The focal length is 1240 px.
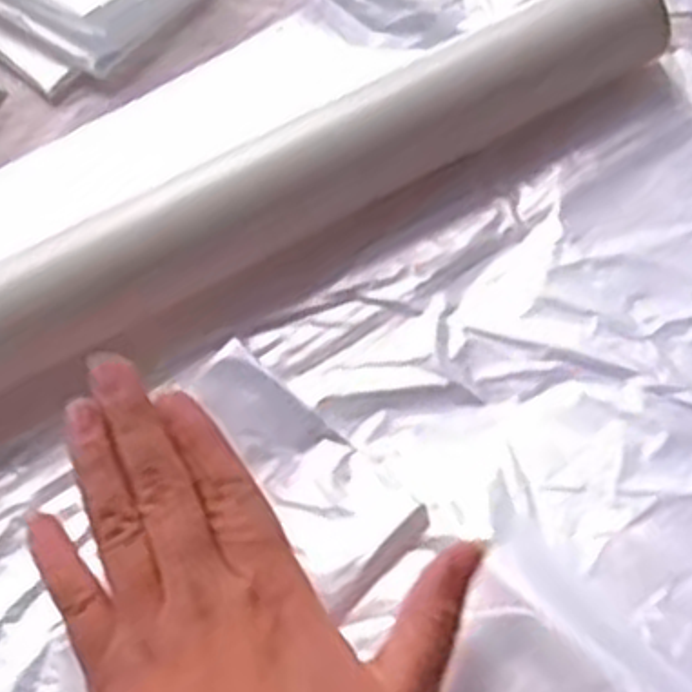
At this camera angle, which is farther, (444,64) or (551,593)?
(444,64)

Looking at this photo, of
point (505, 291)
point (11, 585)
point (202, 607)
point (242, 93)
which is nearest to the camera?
point (202, 607)

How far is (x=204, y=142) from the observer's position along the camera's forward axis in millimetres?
462

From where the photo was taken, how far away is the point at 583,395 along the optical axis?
40.3 cm

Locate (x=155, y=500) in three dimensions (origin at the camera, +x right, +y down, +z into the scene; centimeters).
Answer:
(-5.5, 4.5, 36.3)

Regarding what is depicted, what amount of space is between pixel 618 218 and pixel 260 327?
0.131 m

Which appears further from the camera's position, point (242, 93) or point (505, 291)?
point (242, 93)

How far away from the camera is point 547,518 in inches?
15.08

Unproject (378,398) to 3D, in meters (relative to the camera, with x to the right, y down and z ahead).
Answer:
(0.011, 0.017, 0.407)

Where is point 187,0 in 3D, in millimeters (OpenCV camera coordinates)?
(-64, -140, 497)

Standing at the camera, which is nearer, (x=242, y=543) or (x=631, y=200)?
(x=242, y=543)

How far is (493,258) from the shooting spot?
0.428m

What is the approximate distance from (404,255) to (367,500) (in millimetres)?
92

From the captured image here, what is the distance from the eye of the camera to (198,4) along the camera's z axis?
50.2 cm

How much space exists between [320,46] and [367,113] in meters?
0.044

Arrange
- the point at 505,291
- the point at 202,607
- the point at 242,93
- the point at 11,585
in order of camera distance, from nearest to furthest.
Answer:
1. the point at 202,607
2. the point at 11,585
3. the point at 505,291
4. the point at 242,93

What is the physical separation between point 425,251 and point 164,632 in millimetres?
161

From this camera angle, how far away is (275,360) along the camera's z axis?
0.414 m

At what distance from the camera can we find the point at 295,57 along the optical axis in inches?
18.81

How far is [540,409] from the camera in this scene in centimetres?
40.2

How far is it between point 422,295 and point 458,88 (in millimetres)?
85

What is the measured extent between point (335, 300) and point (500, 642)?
0.419 feet

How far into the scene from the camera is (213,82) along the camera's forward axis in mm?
474
